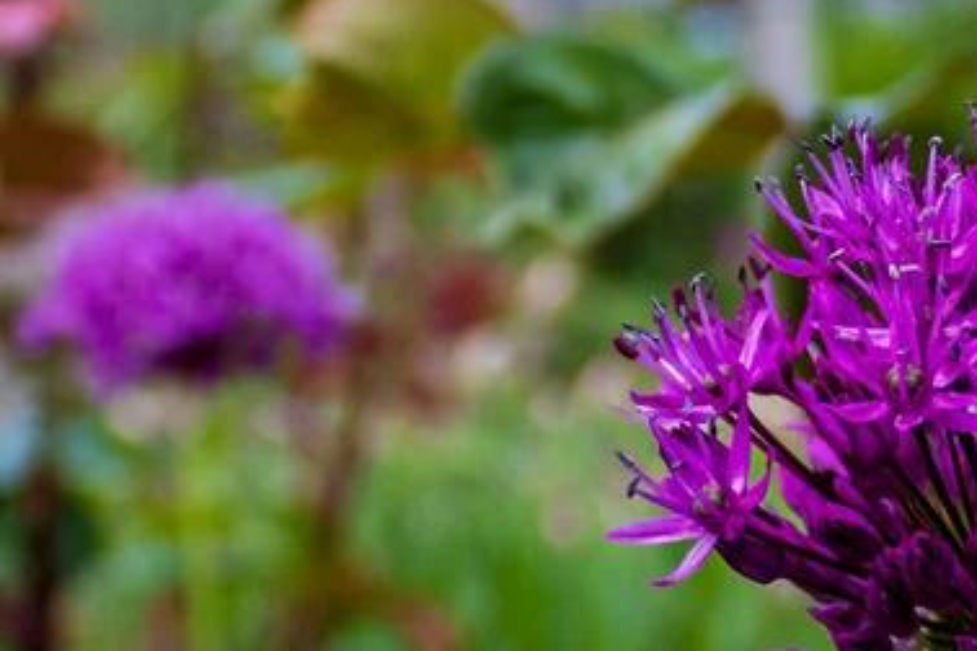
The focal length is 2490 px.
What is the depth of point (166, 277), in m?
0.695
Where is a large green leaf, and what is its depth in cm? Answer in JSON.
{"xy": [600, 133], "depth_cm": 53.6}
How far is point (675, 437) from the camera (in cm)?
33.3
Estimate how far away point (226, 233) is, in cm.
71.4
